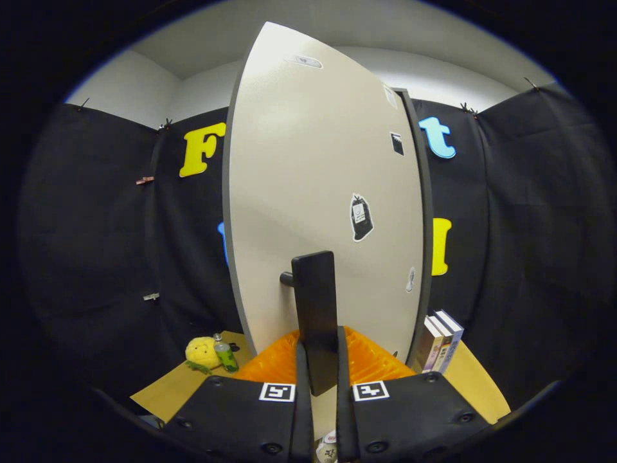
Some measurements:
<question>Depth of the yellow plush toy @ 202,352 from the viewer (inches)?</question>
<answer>22.2</answer>
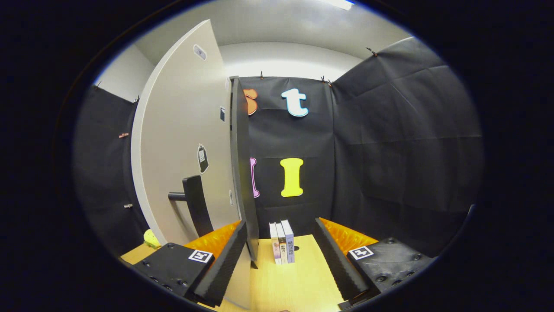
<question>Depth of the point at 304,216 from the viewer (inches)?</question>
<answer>40.3</answer>
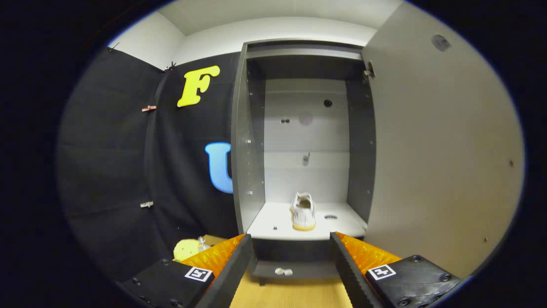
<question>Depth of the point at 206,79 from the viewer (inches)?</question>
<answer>32.6</answer>
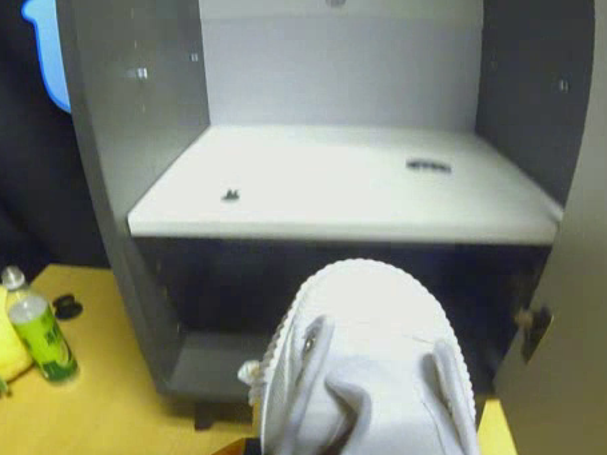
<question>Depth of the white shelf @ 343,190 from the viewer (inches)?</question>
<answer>14.7</answer>
